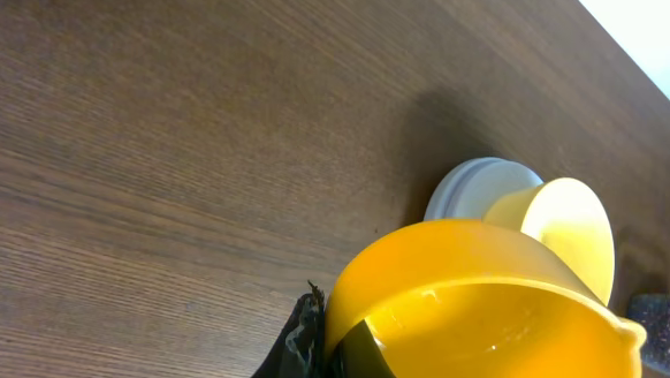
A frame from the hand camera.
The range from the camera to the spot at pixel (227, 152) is 0.24 m.
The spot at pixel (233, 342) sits 0.23 m from the camera.
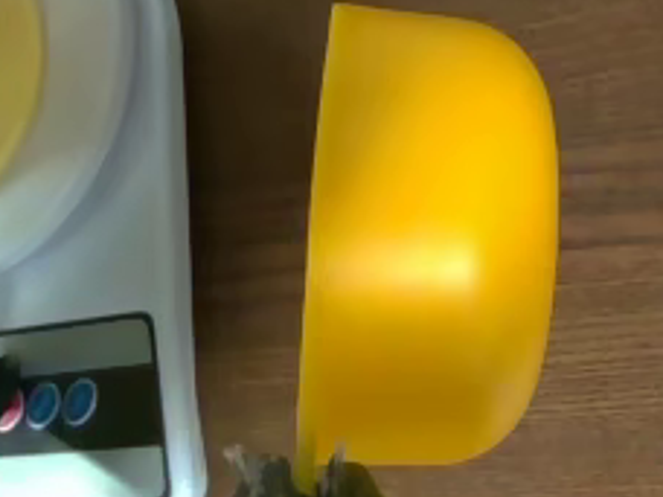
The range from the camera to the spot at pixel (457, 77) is 0.10 m.
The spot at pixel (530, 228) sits 0.10 m from the camera.
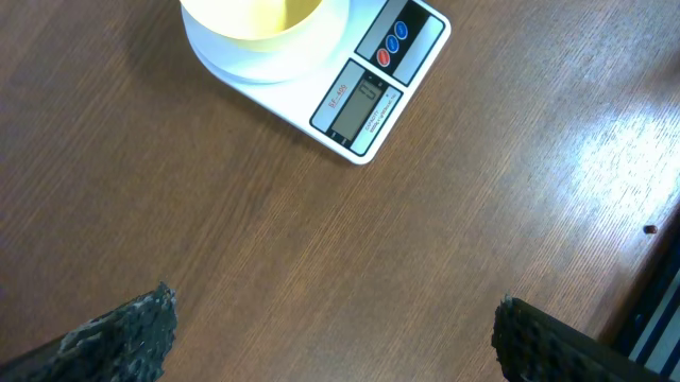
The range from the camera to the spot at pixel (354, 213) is 0.31 m.
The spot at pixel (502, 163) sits 0.31 m from the camera.
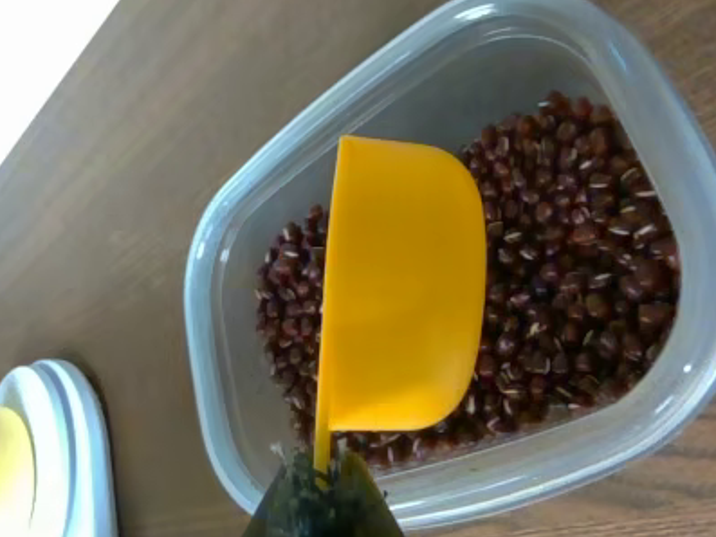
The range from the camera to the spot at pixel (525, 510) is 0.20 m.
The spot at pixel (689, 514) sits 0.17 m from the camera.
